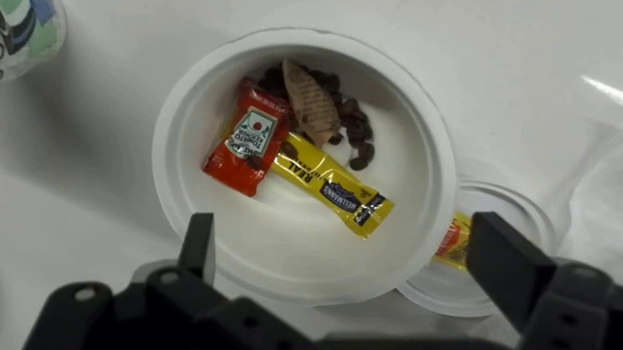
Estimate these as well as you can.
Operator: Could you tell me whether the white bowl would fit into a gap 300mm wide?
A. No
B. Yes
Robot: B
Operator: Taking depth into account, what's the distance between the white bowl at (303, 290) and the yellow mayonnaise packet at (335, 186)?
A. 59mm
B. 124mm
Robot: A
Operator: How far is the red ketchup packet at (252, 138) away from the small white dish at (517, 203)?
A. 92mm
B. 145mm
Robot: B
